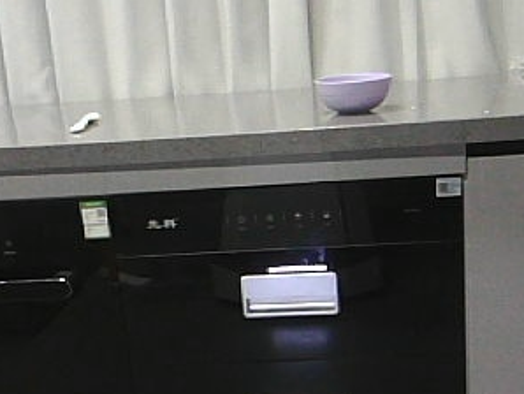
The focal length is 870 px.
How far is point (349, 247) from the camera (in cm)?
142.5
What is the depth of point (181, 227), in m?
1.44
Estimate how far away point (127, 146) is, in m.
1.39
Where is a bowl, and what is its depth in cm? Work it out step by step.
Pixel: (347, 92)
Opposite edges: (319, 93), (385, 93)
Span in the image = 385 − 319 = 66 px
Real span ≈ 11.0 cm
Depth = focal length × real span ÷ span in the image = 870 × 11.0 ÷ 66 = 145.0 cm
